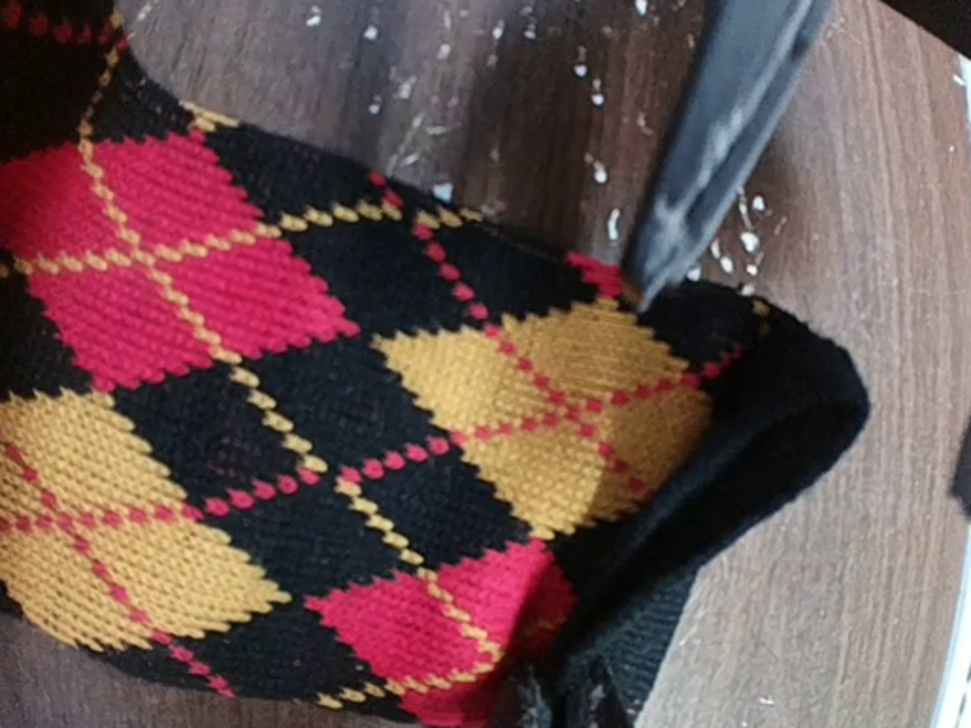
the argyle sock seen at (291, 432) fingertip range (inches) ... 2
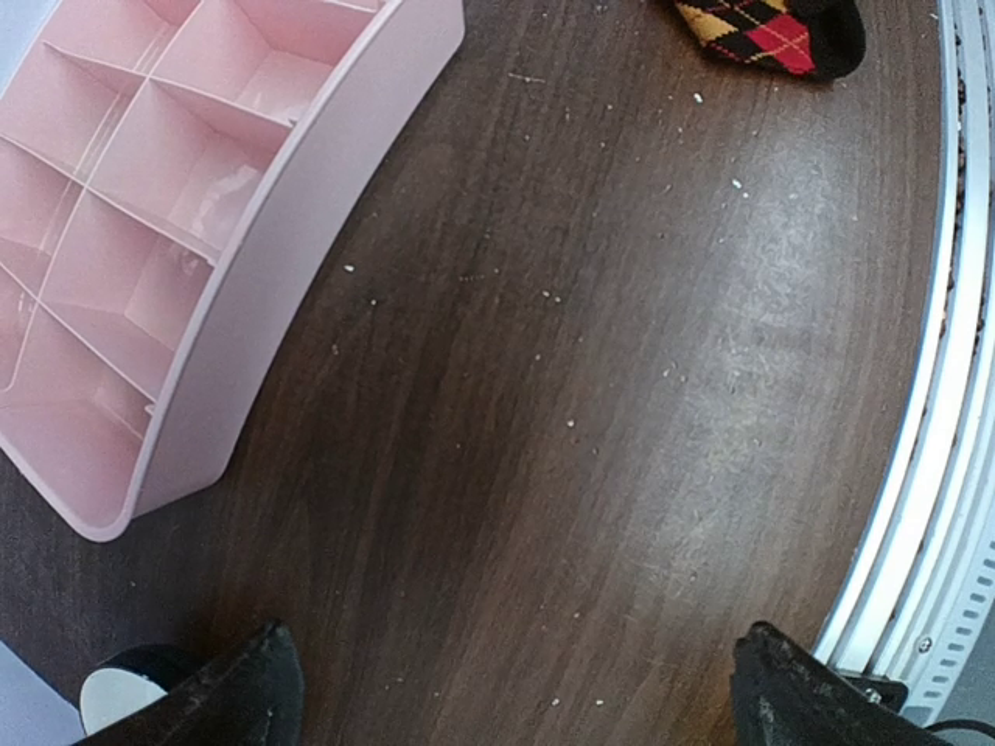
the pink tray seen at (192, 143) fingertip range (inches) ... 11
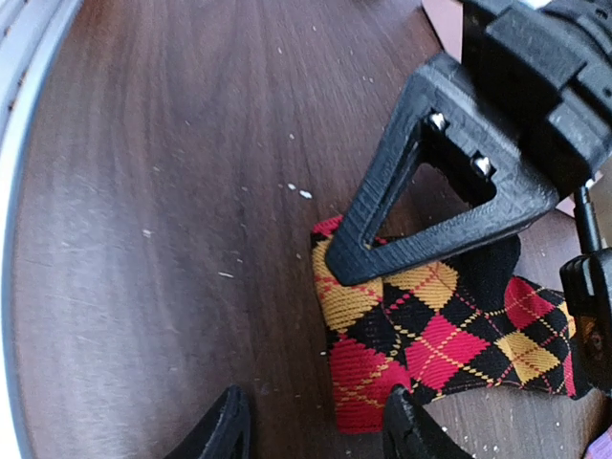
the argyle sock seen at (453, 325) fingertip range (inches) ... 3
